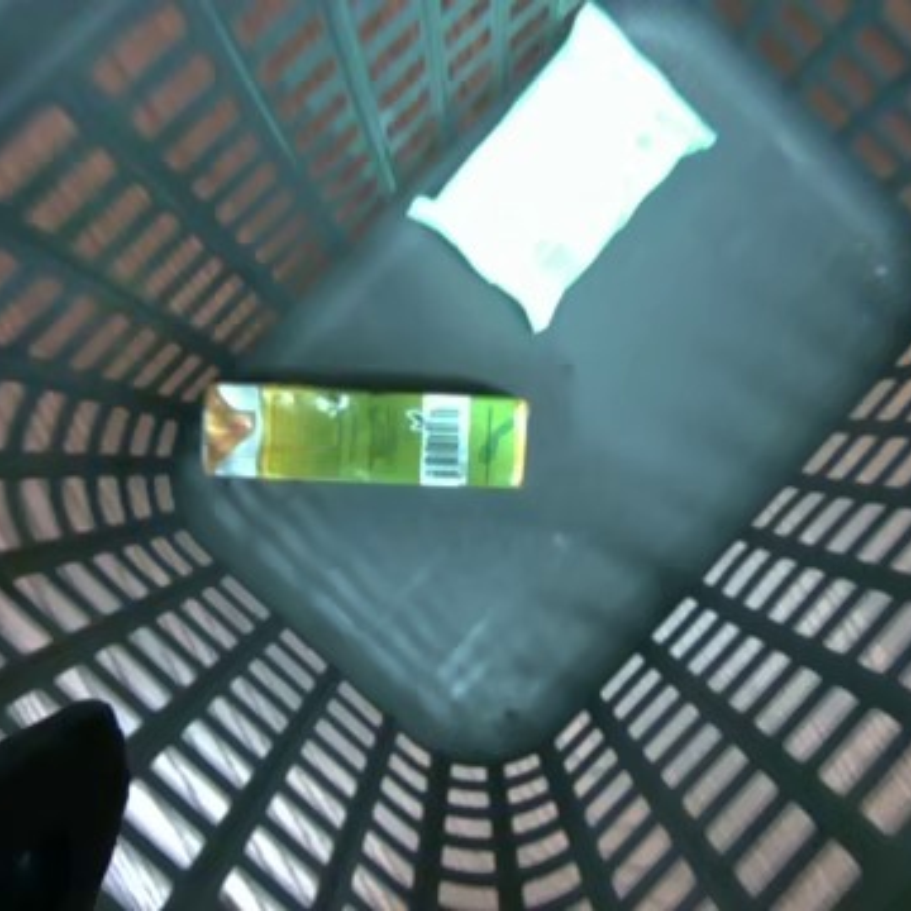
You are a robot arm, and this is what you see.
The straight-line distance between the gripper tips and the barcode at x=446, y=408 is 26 centimeters.
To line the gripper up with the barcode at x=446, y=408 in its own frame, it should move 4 centimeters to the left and 6 centimeters down.
